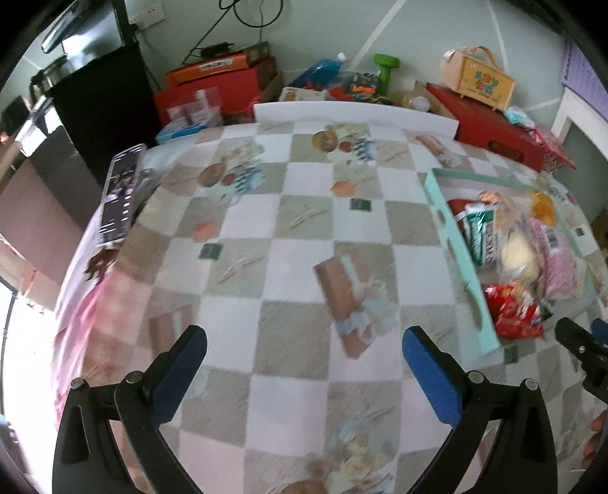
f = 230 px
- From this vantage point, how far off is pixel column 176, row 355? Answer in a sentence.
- Measured from the camera, pixel column 176, row 355 is 7.6 cm away.
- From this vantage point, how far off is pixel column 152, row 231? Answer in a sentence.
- Measured from the camera, pixel column 152, row 231 is 24.1 cm away.
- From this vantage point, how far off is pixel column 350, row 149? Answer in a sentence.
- Measured from the camera, pixel column 350, row 149 is 31.3 cm away.
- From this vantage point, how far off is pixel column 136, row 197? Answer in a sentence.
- Measured from the camera, pixel column 136, row 197 is 29.9 cm away.
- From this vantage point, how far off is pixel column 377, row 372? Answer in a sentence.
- Measured from the camera, pixel column 377, row 372 is 16.9 cm away.
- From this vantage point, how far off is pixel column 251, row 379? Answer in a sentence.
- Measured from the camera, pixel column 251, row 379 is 17.2 cm away.
